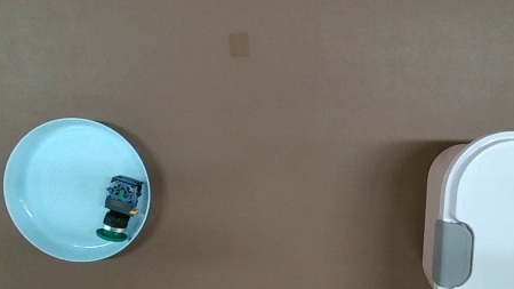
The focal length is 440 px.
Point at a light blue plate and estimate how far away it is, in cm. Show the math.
Location: (62, 166)
Edges: (3, 189), (149, 189)
Span in pixels = 149 - 3 = 146 px
Actual span ≈ 18.3 cm
Depth = focal length × actual span / span in pixels = 440 × 18.3 / 146 = 55.2 cm
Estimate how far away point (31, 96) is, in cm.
55.9
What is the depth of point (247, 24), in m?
0.547
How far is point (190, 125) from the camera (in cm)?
56.4
